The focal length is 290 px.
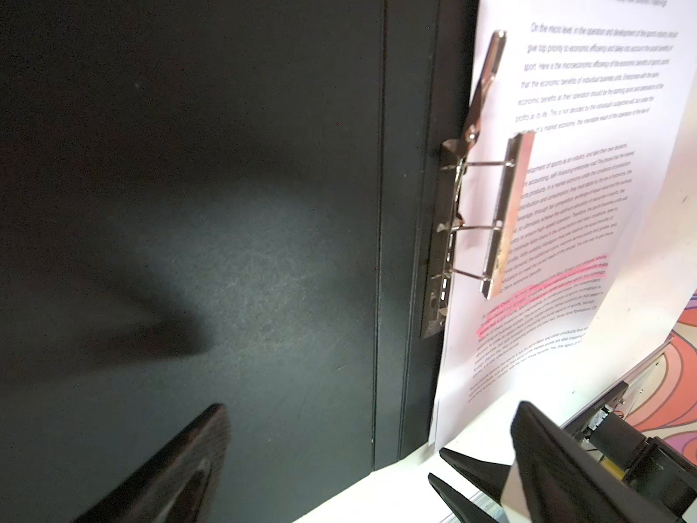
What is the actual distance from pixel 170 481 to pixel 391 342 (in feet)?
0.348

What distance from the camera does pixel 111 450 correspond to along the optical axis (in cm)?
10.9

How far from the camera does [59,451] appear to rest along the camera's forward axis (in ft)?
0.331

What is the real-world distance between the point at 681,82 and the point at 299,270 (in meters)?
0.288

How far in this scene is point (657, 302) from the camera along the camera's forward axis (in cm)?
40.4

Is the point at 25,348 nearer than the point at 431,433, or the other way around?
the point at 25,348

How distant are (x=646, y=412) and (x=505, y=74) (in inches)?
36.53

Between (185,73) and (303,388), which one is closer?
(185,73)

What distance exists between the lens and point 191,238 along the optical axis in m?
0.092

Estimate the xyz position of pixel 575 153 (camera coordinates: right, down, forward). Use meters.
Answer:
(0.136, -0.060, 0.165)

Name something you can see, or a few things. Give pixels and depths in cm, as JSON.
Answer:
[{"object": "metal clip", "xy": [507, 216], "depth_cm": 11.9}]

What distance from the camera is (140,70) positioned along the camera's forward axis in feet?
0.237

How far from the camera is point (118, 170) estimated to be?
3.07 inches

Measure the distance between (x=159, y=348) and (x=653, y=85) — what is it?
0.976ft

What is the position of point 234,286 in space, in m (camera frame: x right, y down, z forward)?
(-0.039, 0.008, 0.104)

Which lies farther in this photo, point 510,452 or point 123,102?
point 510,452

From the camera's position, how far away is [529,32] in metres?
0.116

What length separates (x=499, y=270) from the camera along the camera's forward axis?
0.433 ft
